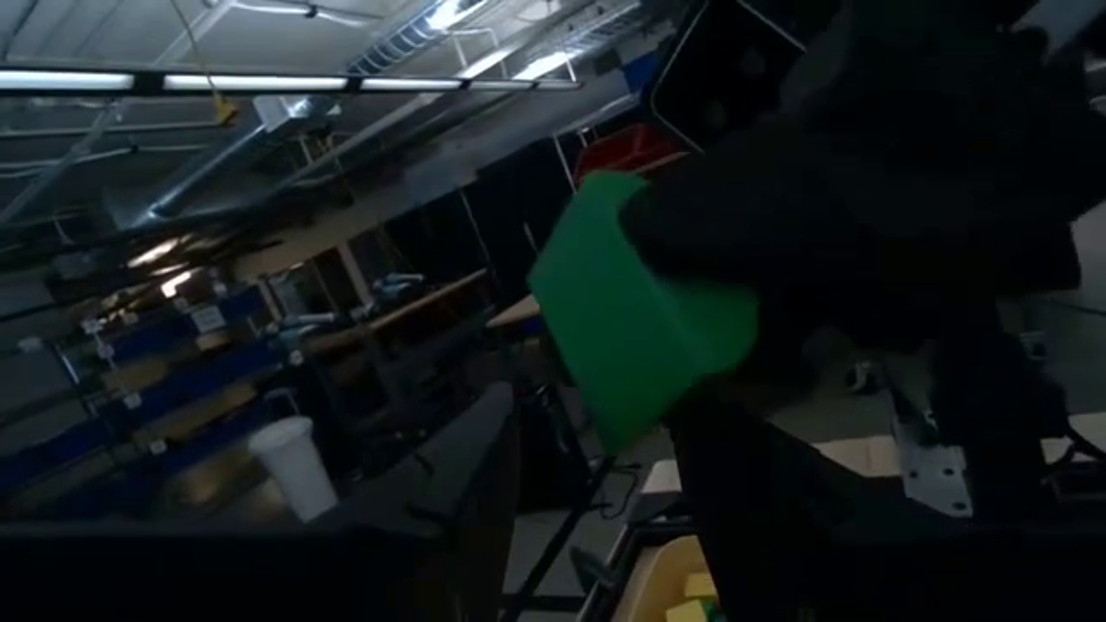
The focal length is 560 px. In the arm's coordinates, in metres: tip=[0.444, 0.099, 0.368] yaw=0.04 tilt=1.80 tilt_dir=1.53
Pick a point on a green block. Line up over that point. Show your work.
Green block: pixel (647, 330)
Going straight down, the gripper lands at: (608, 413)
Offset right in the image ~ 0.011 m
Offset up in the image ~ -0.016 m, after correcting for the viewing angle (in raw pixels, the point is above the landing spot)
Image right, in the arm's axes = (cos(yaw), sin(yaw)) = (cos(0.04), sin(0.04)) = (0.999, 0.040)
Image up, in the arm's axes = (-sin(yaw), cos(yaw)) = (-0.040, 0.999)
Move = offset right * image right + offset up * image up = 0.011 * (0.999, 0.040) + (-0.016) * (-0.040, 0.999) = (0.012, -0.016) m
New position = tip + move = (0.444, 0.099) + (0.012, -0.016) = (0.456, 0.083) m
Length of the move = sqrt(0.012**2 + (-0.016)**2) = 0.02000 m
Lined up to begin with (within 0.02 m)? 0.02000 >= 0.02, so no
